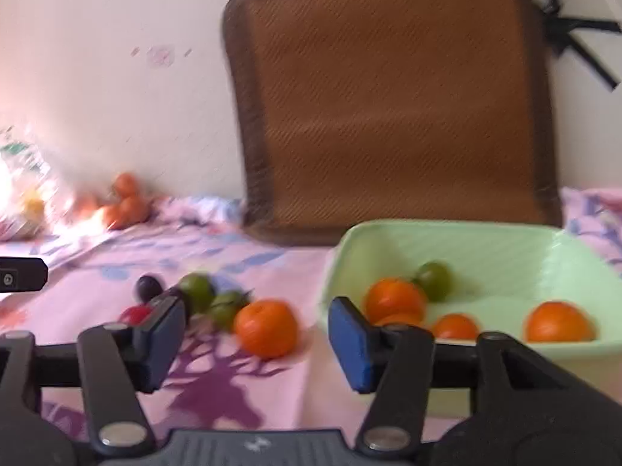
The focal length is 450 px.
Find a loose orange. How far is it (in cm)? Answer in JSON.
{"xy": [266, 328], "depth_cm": 23.5}
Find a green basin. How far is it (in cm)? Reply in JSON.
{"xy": [588, 264], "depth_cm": 21.5}
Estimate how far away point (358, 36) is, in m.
0.46
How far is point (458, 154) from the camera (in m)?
0.46
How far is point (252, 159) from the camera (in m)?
0.53
